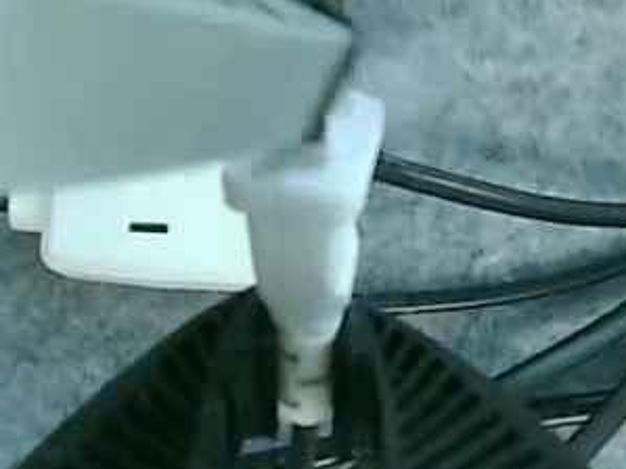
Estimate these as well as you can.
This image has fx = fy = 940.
What depth would a depth sensor at the camera report for the white outlet socket at column 132, row 231 (mm)? The camera is 169 mm from the white outlet socket at column 132, row 231.
Camera-to-point at column 365, row 13 range (mm)? I'd say 192 mm.
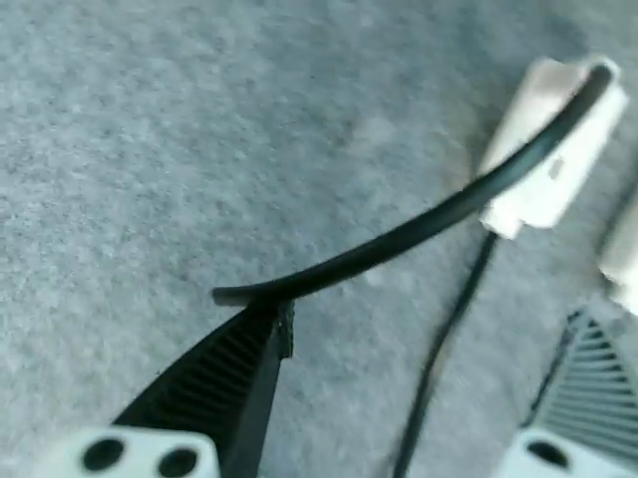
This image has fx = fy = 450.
What depth would a depth sensor at the camera report for the white connector at column 559, row 187 (mm)? The camera is 164 mm from the white connector at column 559, row 187.
Camera-to-point at column 303, row 157 range (mm)? I'd say 198 mm.
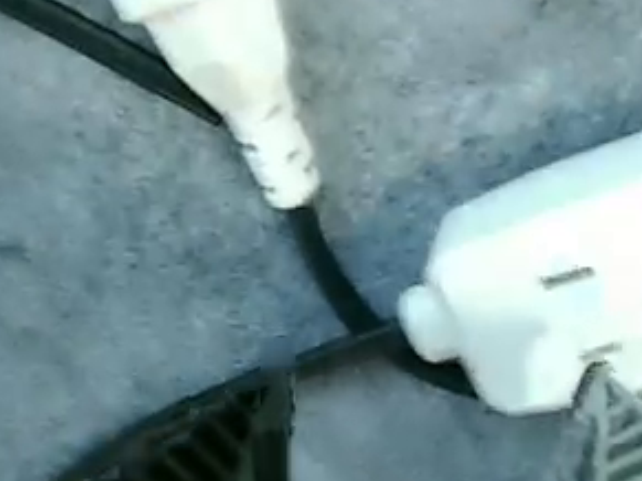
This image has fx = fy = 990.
What depth would a depth sensor at the camera report for the white two-prong plug at column 204, row 7 (mm)? The camera is 150 mm from the white two-prong plug at column 204, row 7.
Camera-to-white outlet socket at column 638, row 257 range (mm)? I'd say 148 mm.
